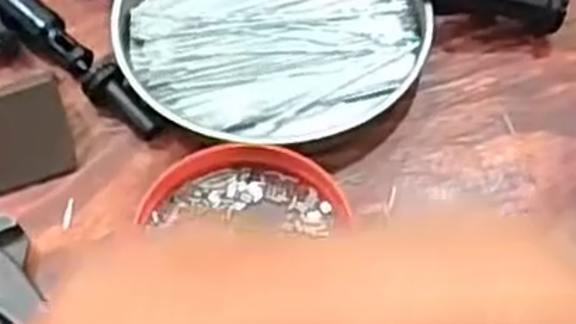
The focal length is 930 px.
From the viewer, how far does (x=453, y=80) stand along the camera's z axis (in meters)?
0.404

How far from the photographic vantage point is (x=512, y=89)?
0.404 meters

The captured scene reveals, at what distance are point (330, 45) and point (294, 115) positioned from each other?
4.1cm

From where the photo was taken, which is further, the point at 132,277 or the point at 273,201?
the point at 273,201

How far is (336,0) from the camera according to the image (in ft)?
1.395

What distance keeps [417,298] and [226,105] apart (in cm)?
20.8

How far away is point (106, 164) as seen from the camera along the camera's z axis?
1.243 feet

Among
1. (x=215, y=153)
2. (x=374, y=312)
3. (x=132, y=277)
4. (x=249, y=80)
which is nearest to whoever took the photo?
(x=374, y=312)

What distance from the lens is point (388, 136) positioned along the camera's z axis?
1.270 feet

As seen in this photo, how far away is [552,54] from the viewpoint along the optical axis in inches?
16.28

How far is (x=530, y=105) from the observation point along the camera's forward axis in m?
0.399

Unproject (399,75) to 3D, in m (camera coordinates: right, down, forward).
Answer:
(0.047, -0.037, 0.396)

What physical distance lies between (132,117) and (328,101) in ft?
0.268

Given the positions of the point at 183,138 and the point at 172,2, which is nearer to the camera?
the point at 183,138

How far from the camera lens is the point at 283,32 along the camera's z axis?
41.3 centimetres

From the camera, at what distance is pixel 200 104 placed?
1.279ft

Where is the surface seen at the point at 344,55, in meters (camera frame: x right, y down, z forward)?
(0.025, -0.046, 0.405)

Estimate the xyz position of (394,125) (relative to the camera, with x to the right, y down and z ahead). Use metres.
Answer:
(0.044, -0.015, 0.391)

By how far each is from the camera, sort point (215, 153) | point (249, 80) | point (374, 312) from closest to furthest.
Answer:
1. point (374, 312)
2. point (215, 153)
3. point (249, 80)

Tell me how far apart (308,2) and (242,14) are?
31 millimetres

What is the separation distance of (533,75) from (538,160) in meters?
0.043

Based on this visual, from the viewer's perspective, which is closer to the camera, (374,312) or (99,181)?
(374,312)

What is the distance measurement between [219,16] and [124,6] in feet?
0.141
